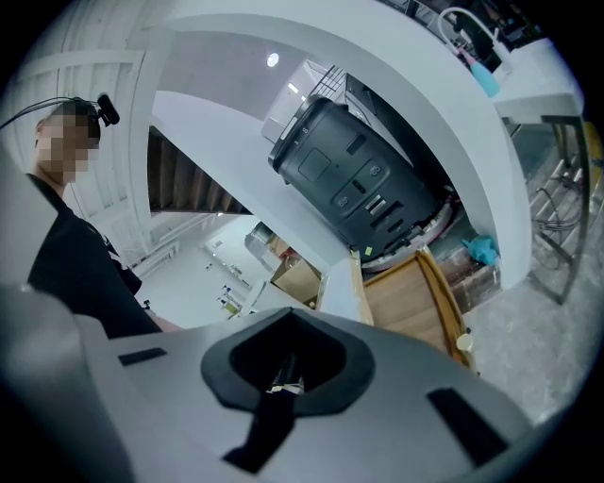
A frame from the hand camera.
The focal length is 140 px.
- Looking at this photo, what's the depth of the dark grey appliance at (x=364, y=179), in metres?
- Roughly 0.646 m.
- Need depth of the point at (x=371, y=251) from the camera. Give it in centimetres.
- Approximately 81.3 cm.
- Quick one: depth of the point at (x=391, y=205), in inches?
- The camera is 25.8 in from the point at (x=391, y=205).
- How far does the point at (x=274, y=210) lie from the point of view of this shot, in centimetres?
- Looks like 83.8 cm.
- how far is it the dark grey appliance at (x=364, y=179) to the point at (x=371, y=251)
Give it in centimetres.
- roughly 42.3 cm
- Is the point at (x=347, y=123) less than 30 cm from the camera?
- No
